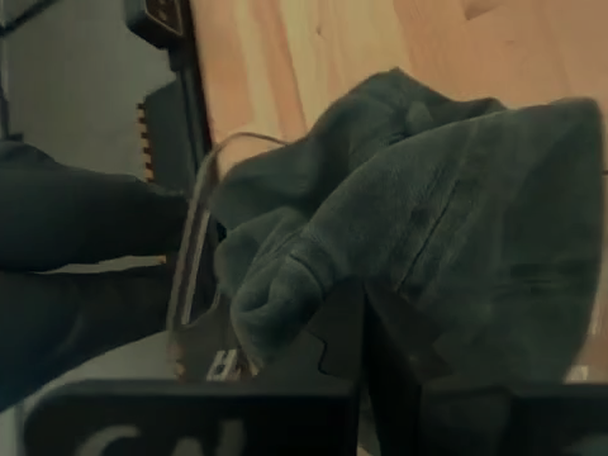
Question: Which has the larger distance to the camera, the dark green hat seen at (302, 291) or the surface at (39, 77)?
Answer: That's the surface at (39, 77).

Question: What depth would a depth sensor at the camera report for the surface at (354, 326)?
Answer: Its depth is about 0.073 m.

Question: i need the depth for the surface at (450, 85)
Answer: 0.303 m.

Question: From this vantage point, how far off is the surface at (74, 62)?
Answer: The surface at (74, 62) sits about 1.997 m away.

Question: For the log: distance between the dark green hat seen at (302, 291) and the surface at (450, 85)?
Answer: Straight line: 0.255 m.

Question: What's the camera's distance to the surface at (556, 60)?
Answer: Approximately 0.271 m.

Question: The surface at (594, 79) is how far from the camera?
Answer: 0.259 m.

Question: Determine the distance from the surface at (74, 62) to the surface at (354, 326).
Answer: My estimate is 2.354 m.

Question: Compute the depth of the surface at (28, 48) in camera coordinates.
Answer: 2.184 m, roughly.

